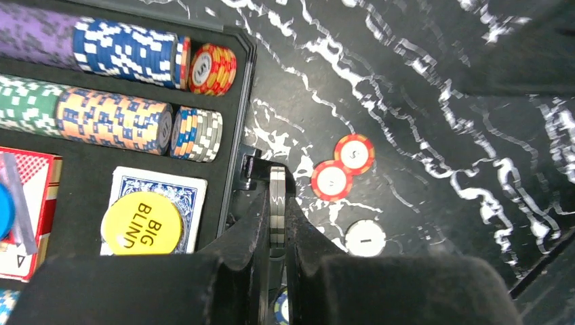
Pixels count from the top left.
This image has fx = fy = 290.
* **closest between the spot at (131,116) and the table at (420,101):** The spot at (131,116).
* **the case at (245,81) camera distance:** 22.6 cm.
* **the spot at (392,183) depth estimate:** 29.1 cm.
